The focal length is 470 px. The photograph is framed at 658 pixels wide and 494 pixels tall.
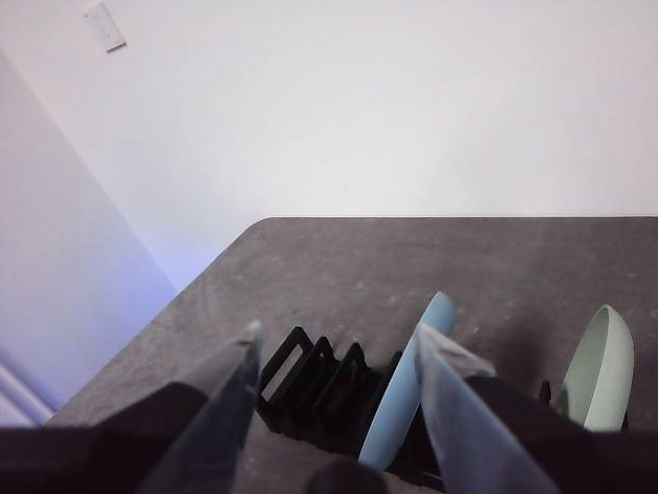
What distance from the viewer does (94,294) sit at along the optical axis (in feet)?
5.080

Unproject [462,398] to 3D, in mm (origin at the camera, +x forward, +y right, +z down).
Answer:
(95, 27, 30)

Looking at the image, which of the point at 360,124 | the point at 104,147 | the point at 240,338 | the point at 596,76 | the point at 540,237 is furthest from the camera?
the point at 104,147

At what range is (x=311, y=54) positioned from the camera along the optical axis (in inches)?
32.26

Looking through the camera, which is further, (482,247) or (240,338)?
(482,247)

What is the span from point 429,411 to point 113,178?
1.519 meters

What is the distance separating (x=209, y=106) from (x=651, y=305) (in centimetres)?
88.6

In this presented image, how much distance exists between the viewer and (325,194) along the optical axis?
3.344 feet

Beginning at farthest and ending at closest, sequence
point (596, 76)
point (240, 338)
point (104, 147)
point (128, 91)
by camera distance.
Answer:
1. point (104, 147)
2. point (128, 91)
3. point (596, 76)
4. point (240, 338)

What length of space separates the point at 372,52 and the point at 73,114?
0.972m

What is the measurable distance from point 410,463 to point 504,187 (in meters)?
0.484

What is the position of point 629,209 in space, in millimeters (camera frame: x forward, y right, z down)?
(694, 445, -56)

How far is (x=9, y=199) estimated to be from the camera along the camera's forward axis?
1.355 meters

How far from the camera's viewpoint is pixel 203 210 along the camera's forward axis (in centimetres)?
130.2

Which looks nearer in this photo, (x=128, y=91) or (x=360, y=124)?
(x=360, y=124)

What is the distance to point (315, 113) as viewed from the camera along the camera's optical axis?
897 millimetres

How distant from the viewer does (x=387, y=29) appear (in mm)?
722

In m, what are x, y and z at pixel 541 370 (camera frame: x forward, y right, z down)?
(0.548, 0.247, 0.144)

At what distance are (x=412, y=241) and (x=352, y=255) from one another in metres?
0.117

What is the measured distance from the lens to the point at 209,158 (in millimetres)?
1149

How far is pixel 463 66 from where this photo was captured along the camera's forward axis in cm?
69.5

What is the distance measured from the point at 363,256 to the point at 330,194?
195mm

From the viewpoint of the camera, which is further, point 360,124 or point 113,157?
point 113,157
